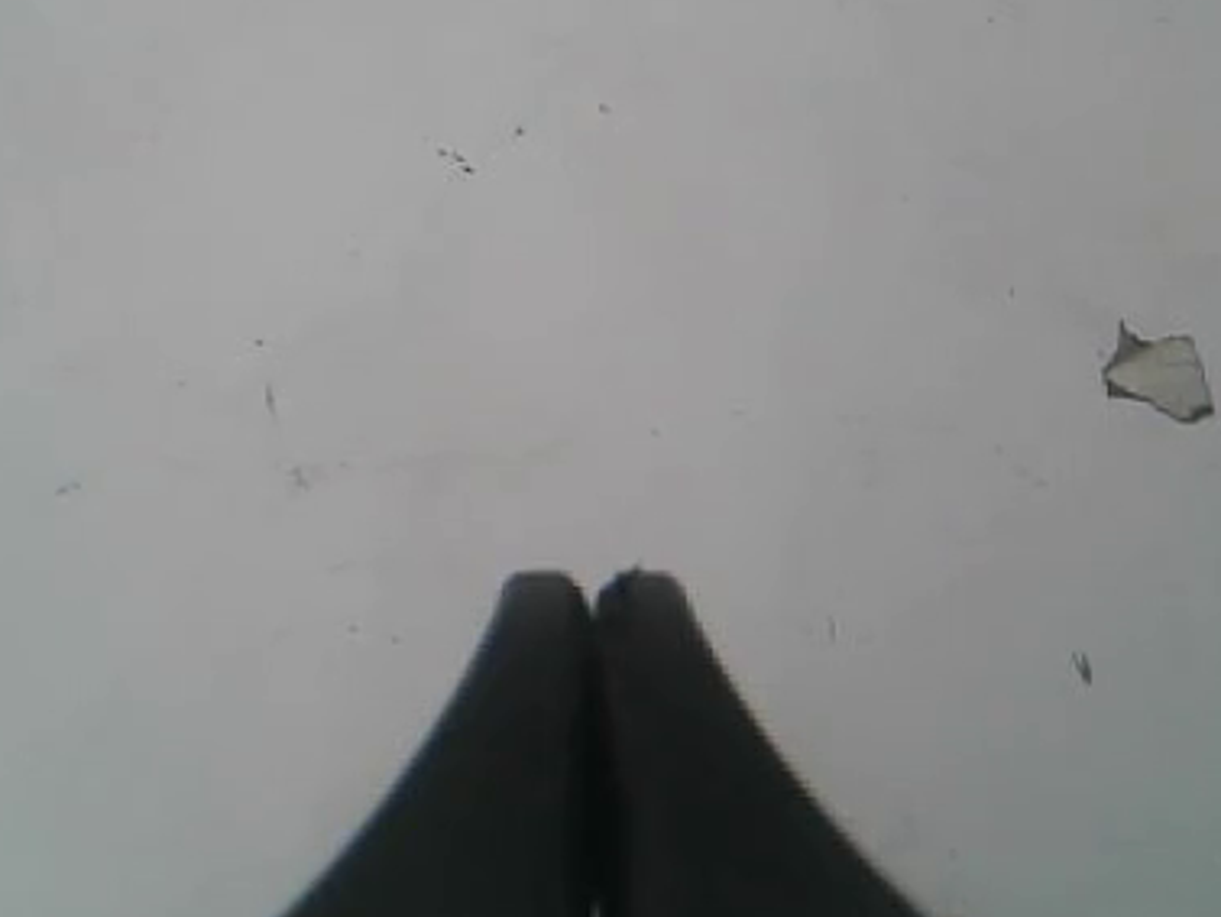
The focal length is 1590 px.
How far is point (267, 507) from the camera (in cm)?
24.9
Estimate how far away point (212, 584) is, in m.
0.238
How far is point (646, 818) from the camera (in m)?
0.083
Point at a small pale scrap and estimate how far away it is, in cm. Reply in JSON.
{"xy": [1161, 371], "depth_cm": 29.8}
